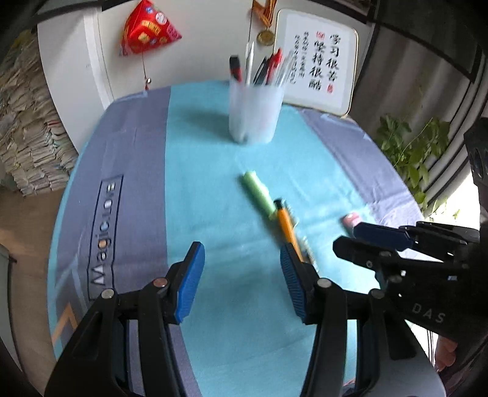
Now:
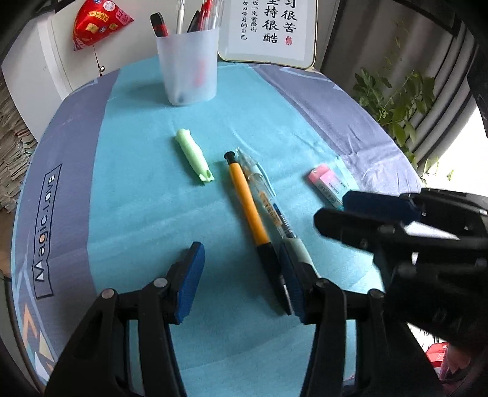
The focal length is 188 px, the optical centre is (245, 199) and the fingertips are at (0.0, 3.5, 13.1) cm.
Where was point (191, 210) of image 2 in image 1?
[264, 240]
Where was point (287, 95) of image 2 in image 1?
[328, 145]
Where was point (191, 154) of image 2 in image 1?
[260, 195]
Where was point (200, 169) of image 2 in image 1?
[269, 210]
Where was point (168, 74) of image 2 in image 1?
[235, 115]
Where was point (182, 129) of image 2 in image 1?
[250, 170]
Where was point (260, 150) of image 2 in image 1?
[310, 196]
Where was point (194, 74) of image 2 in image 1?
[260, 121]
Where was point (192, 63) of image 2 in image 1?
[260, 112]
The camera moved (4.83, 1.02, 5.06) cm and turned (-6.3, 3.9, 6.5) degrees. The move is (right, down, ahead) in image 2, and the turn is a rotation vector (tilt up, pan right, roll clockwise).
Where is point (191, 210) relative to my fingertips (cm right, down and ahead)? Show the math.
Same point in image 1: (264, 240)
Lens distortion: small
Without the rotation = (264, 240) rotated by (6.3, -3.9, -6.5) degrees = (254, 217)
Shift in x = 254 - 191 = 63 px
Pixels from centre = 254 - 245 = 9 px
Depth = (focal length · move right - pixels from centre · move ahead) / shift = (188 · 4.83 - 9 · 5.06) / 63 = (908.04 - 45.54) / 63 = 862.5 / 63 = 13.7 cm
Right of the camera = (x - centre x) · depth / focal length = (191 - 245) · 13.7 / 188 = -3.9 cm
Down from the camera = (y - centre y) · depth / focal length = (210 - 199) · 13.7 / 188 = 0.8 cm
Offset = (right, down, depth) - fingertips = (-3.9, 0.8, 13.7) - (0.0, 3.5, 13.1) = (-3.9, -2.7, 0.6) cm
If I closed now, would that point be between the fingertips? no
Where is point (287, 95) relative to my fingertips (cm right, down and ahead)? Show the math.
Same point in image 1: (328, 145)
Lens distortion: too large to triangulate
Depth by eye ≈ 22.9 cm
Right of the camera ≈ 5.9 cm
Down from the camera ≈ -14.6 cm
Offset = (right, down, depth) - fingertips = (5.9, -14.6, 22.9) - (0.0, 3.5, 13.1) = (5.9, -18.1, 9.8) cm
If I closed now, would that point be between the fingertips? no
